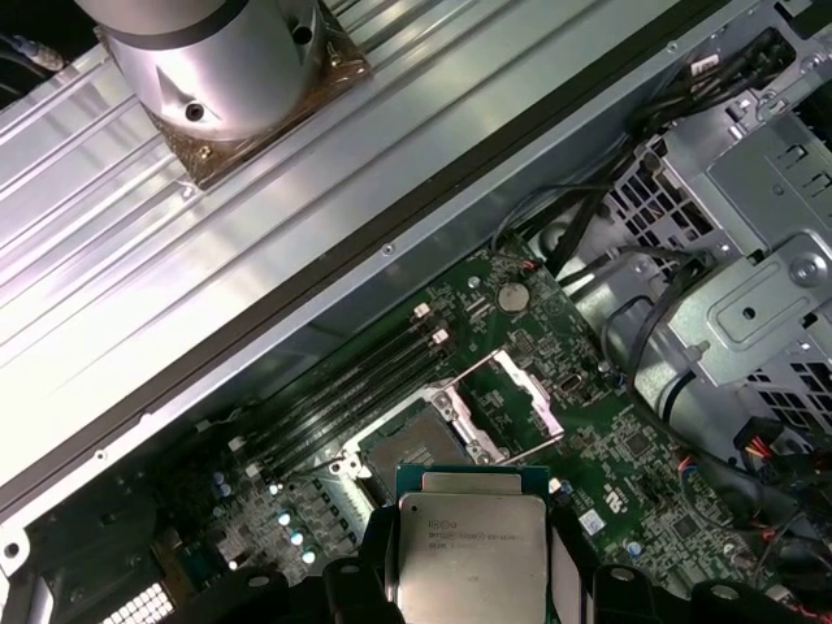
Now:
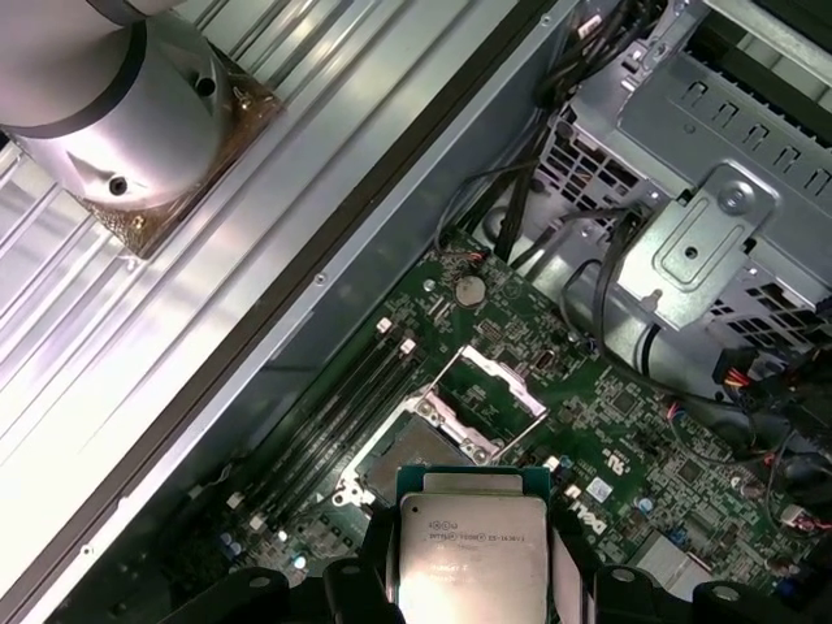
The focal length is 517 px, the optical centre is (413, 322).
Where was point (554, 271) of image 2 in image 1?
[599, 298]
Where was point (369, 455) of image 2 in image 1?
[376, 433]
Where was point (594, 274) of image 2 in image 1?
[639, 311]
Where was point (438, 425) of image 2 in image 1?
[450, 421]
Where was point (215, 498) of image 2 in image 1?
[216, 437]
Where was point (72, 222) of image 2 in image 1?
[139, 138]
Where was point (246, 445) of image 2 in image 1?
[258, 393]
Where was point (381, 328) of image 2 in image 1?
[418, 312]
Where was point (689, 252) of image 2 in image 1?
[747, 312]
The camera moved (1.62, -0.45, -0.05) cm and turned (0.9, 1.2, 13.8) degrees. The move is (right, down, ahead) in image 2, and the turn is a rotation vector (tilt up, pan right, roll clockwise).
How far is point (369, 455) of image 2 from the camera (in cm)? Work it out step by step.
Same point in image 1: (376, 433)
Lens distortion: small
Corrected for the turn = (376, 433) rotated by (-0.9, -1.2, -13.8) degrees = (394, 449)
Parallax in x = 394 - 369 = 25 px
Pixels from centre = 394 - 413 = -19 px
Depth = (focal length · move right - pixels from centre · move ahead) / parallax = (517 · 1.62 - (-19) · (-0.05)) / 25 = (837.54 - 0.95) / 25 = 836.59 / 25 = 33.5 cm
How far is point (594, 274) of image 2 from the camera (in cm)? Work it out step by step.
Same point in image 1: (639, 311)
Lens distortion: small
Corrected for the turn = (639, 311) rotated by (-0.9, -1.2, -13.8) degrees = (618, 267)
Parallax in x = 618 - 594 = 24 px
Pixels from centre = 618 - 413 = 205 px
Depth = (focal length · move right - pixels from centre · move ahead) / parallax = (517 · 1.62 - 205 · (-0.05)) / 24 = (837.54 - (-10.25)) / 24 = 847.79 / 24 = 35.3 cm
